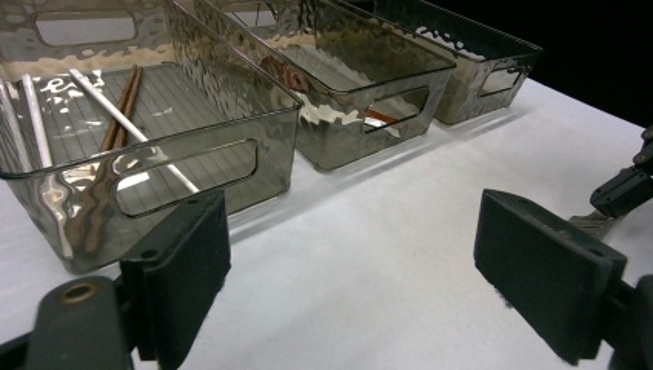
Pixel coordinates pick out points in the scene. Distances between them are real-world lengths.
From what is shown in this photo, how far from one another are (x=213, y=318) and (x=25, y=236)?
130 mm

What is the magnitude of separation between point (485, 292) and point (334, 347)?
11.0cm

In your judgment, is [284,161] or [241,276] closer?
[241,276]

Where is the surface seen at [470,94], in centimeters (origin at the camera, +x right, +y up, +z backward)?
(15.5, 9.8, -35.9)

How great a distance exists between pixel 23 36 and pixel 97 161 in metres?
0.264

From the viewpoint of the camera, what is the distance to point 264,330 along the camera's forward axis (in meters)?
0.180

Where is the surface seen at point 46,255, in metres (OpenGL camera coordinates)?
(-0.164, -0.041, -0.195)

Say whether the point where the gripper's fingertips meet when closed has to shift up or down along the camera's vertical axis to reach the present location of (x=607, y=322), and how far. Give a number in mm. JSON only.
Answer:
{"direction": "down", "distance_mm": 18}

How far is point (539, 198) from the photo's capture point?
12.14 inches

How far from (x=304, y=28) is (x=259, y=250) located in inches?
14.83

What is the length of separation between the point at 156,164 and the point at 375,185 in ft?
0.564

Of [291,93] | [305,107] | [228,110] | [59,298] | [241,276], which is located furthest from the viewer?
[228,110]

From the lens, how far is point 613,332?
0.061m

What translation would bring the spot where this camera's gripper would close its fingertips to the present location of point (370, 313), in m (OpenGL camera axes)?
(0.016, -0.068, -0.084)

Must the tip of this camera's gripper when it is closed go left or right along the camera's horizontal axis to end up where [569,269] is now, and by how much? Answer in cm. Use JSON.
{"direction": "right", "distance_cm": 3.9}

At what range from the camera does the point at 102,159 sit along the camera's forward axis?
154 millimetres

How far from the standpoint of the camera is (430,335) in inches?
7.57

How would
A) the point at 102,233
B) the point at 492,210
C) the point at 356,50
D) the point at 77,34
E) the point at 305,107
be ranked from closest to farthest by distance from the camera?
the point at 492,210 < the point at 102,233 < the point at 305,107 < the point at 77,34 < the point at 356,50

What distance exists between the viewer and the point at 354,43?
41.6 centimetres

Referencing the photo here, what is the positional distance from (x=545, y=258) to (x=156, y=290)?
8.0 cm

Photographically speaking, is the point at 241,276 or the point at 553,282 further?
the point at 241,276

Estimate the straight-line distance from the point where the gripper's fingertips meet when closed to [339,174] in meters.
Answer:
0.176

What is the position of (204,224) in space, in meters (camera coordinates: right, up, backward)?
(-0.030, -0.009, -0.082)

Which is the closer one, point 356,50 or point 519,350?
point 519,350

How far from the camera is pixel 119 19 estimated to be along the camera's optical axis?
0.341 metres

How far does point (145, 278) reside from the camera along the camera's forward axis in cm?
6.2

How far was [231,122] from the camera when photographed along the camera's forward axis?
188 millimetres
